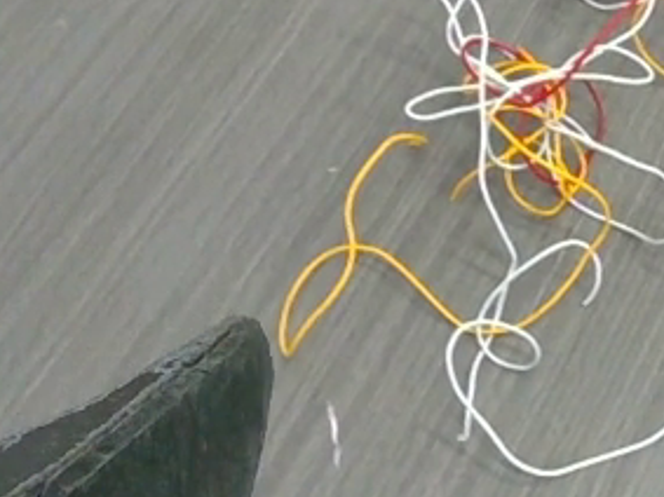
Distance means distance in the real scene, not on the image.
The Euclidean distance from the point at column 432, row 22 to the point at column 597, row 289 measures 15.1 cm.
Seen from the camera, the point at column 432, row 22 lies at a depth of 46.0 cm.
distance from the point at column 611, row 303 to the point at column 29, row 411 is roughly 22.7 cm
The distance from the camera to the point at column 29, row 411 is 42.6 cm.
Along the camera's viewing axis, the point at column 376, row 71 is 45.5 cm out.
